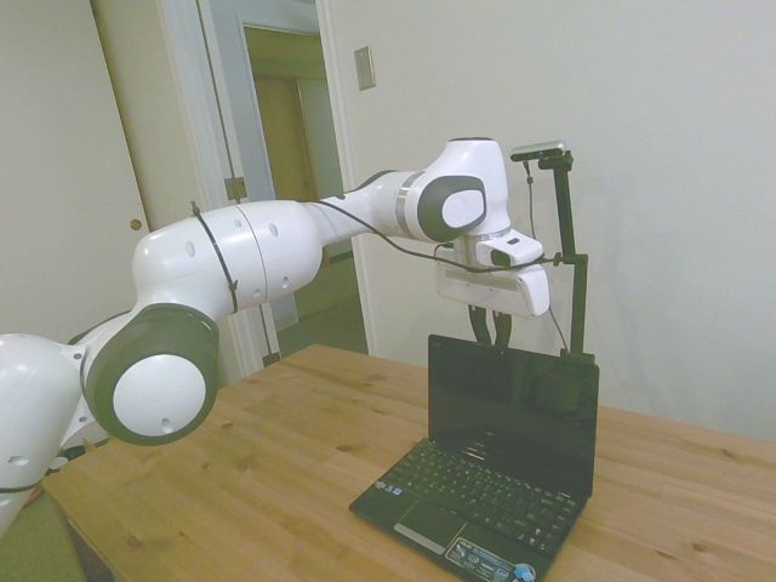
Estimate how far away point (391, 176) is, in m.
0.669
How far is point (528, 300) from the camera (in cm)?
66.5
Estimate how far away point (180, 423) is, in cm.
40.0
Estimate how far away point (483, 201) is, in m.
0.627
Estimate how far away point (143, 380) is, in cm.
38.0
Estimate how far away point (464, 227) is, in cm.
61.4
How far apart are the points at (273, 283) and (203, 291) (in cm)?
6.8
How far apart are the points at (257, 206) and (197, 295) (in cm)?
10.8
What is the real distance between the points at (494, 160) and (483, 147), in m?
0.024
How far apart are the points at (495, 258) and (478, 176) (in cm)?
11.5
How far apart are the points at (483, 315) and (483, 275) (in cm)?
8.2
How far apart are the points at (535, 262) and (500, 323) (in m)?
0.115
